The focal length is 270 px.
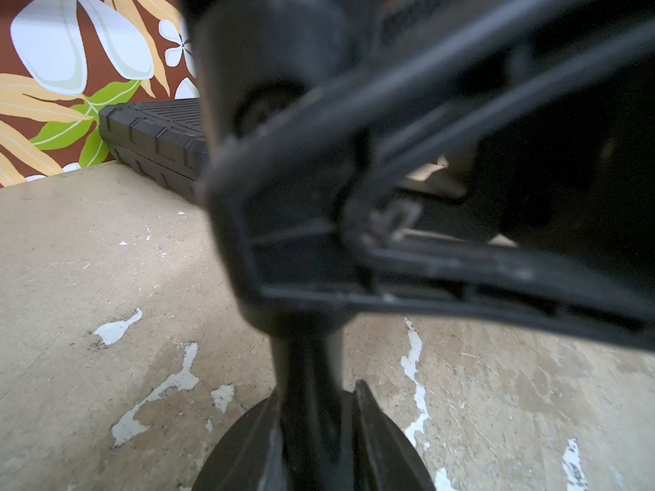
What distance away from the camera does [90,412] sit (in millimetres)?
153

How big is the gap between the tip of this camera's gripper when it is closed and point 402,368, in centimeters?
11.2

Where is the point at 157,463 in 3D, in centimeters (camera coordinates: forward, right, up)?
(13.8, -8.5, -10.2)

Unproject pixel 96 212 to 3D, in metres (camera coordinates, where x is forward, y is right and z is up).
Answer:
(0.317, -0.269, 0.036)

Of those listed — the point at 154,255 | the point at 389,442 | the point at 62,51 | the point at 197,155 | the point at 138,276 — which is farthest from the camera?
the point at 62,51

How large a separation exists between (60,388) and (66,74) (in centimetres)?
45.8

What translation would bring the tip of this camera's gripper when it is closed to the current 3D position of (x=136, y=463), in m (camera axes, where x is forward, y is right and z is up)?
(0.041, -0.094, -0.052)

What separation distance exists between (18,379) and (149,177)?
0.999 ft

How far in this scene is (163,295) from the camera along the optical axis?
22.5 cm

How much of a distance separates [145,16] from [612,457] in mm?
745

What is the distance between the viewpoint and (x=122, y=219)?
0.308 m

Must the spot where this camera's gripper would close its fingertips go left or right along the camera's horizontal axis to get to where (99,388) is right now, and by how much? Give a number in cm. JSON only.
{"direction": "left", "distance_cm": 13.5}

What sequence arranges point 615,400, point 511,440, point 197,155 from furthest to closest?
1. point 197,155
2. point 615,400
3. point 511,440

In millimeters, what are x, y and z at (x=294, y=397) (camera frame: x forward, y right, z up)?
(62, -7, -32)

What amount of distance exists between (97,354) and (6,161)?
39.2cm

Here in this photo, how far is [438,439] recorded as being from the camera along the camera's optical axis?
15.8 cm

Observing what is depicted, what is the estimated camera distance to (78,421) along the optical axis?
149 mm

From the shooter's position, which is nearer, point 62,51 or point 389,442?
point 389,442

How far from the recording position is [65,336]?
0.616 ft

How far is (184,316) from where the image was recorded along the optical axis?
0.689 feet

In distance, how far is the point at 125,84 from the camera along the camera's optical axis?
470 millimetres

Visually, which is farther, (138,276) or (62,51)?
(62,51)

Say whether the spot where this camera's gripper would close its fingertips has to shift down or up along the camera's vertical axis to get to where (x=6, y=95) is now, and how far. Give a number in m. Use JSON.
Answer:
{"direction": "up", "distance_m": 0.234}

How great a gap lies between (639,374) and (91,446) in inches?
13.94

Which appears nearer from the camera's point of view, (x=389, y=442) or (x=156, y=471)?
(x=389, y=442)

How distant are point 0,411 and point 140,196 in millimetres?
261

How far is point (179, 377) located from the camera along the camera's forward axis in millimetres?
173
